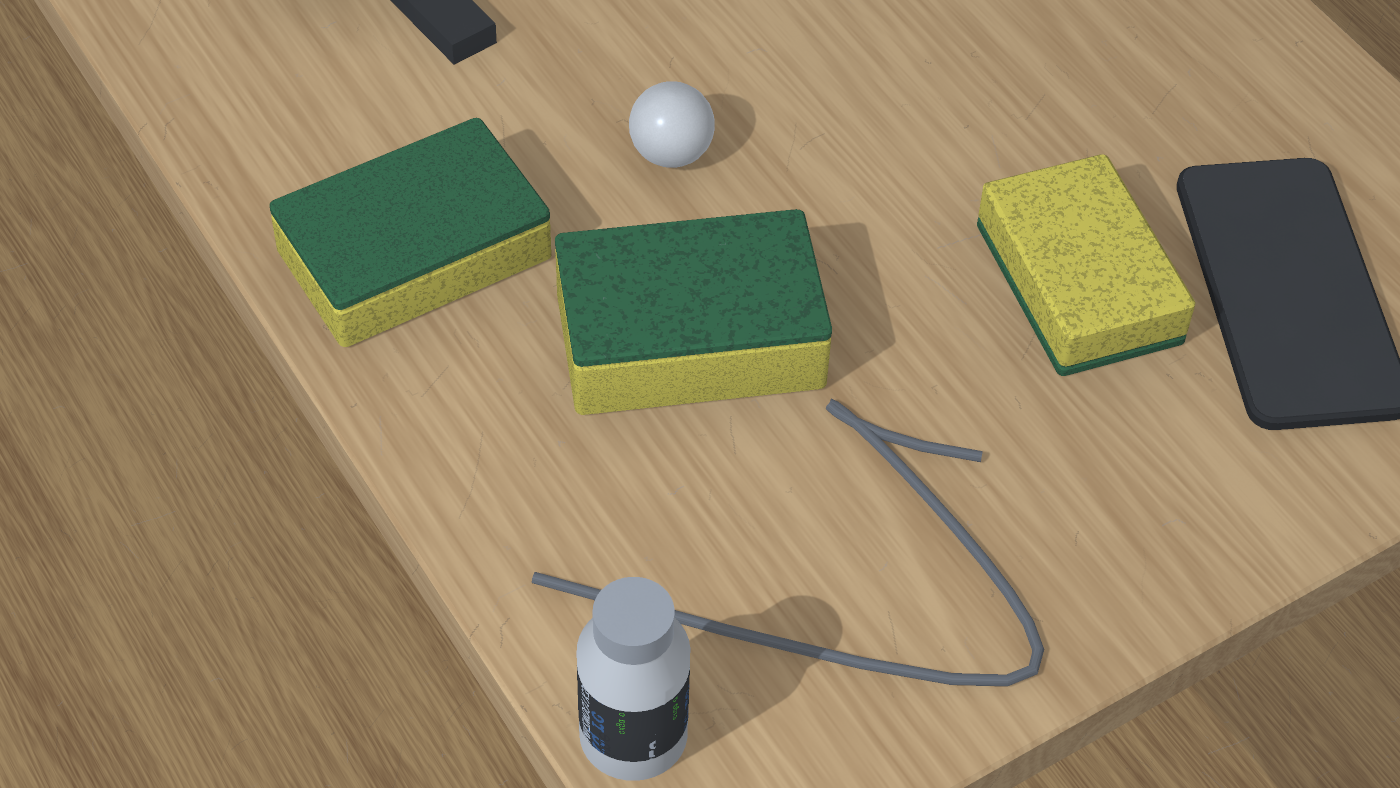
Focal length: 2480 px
How much larger is the depth of the phone @ x=1291, y=294 than that of the bottle @ x=633, y=681?
Options: 200 mm | 138 mm | 95 mm
Answer: 200 mm
Would you say the spot at pixel x=277, y=385 lies more than 2800 mm from where the camera is?
Options: Yes | No
Answer: No
Need to know if the spot at pixel x=471, y=232 is further from the camera than the spot at pixel x=85, y=312.
Options: No | Yes
Answer: No
